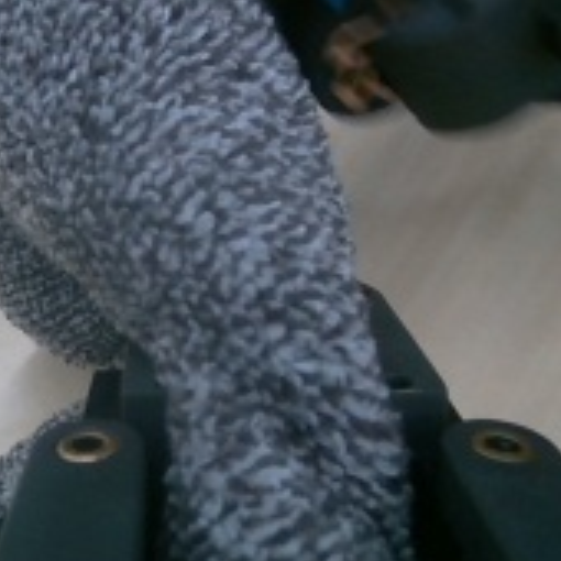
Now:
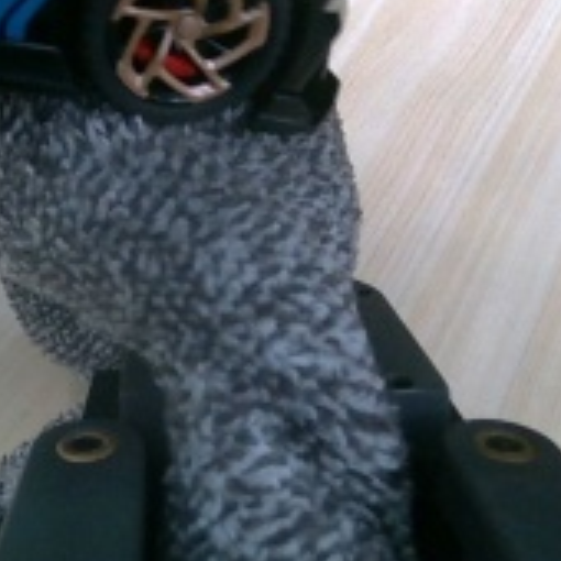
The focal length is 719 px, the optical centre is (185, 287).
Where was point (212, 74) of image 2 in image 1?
moved
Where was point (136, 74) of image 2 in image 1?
moved
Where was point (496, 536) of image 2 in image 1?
on the gripper
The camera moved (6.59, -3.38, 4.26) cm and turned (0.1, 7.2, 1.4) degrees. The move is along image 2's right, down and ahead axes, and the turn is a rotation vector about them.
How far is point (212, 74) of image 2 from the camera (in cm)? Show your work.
Same point in image 1: it moved, so can't triangulate
Depth: about 7.7 cm
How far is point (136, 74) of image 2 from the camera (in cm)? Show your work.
Same point in image 1: it moved, so can't triangulate
Depth: about 7.5 cm
